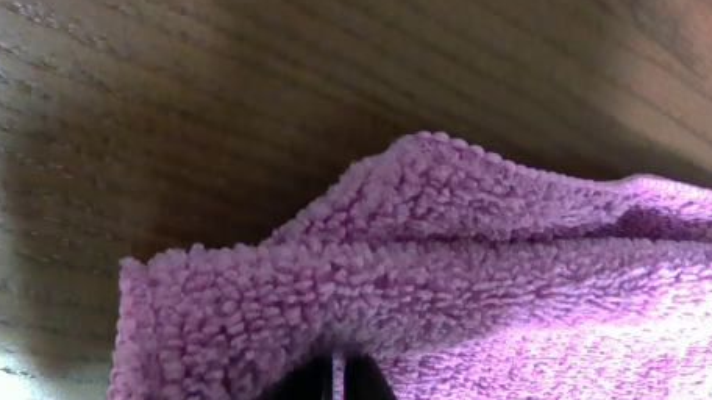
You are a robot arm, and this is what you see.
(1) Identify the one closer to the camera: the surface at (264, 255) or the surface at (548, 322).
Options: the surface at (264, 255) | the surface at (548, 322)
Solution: the surface at (264, 255)
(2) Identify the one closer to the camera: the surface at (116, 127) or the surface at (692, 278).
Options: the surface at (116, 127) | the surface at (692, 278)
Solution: the surface at (116, 127)
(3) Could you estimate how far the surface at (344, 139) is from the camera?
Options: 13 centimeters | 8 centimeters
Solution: 8 centimeters
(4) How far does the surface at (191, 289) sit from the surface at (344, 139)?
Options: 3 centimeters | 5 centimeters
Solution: 3 centimeters
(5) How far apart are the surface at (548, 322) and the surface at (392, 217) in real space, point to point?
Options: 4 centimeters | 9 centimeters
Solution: 4 centimeters
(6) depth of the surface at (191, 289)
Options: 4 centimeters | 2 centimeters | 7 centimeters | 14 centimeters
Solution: 7 centimeters
